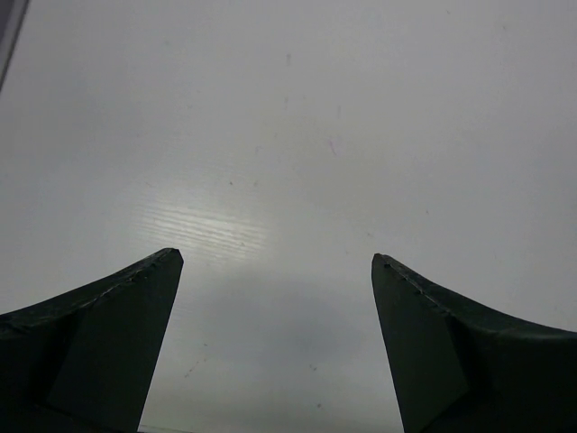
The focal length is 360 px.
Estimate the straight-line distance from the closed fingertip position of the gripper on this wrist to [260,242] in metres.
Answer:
0.24

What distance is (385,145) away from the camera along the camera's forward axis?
42.6 centimetres

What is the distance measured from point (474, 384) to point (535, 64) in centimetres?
55.1

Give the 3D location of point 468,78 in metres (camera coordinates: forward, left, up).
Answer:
(0.452, -0.232, 0.182)

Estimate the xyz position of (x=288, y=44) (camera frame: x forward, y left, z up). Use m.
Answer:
(0.427, -0.001, 0.212)

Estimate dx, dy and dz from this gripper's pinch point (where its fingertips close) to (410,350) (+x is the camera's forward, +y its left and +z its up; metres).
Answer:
(-0.049, -0.041, -0.021)

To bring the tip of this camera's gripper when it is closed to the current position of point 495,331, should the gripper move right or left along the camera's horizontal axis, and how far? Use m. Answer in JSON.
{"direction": "right", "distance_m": 0.045}

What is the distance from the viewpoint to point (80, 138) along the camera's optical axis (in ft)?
1.25

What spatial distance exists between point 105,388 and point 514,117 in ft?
1.73

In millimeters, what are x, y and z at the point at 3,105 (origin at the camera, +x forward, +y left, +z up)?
(376, 306, 122)

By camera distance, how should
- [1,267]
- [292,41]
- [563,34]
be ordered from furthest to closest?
[563,34]
[292,41]
[1,267]

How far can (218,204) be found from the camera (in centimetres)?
39.2

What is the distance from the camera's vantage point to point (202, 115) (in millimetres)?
403

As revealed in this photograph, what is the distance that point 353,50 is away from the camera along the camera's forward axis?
1.434 feet

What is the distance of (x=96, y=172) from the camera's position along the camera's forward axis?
1.246ft

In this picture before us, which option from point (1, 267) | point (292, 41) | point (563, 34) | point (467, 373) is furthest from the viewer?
point (563, 34)

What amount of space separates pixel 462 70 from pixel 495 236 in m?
0.22

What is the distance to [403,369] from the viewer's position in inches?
4.22

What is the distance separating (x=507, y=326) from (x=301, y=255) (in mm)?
328

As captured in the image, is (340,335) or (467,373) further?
(340,335)

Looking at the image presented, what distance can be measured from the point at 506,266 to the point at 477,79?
24.0cm

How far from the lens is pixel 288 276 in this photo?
0.39m

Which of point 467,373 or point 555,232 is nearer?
point 467,373

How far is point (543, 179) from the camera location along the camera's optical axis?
44.7 centimetres

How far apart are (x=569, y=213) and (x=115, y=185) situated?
54.9cm

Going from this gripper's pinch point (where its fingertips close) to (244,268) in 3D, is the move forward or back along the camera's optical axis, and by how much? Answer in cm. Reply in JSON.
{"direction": "forward", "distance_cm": 23.8}
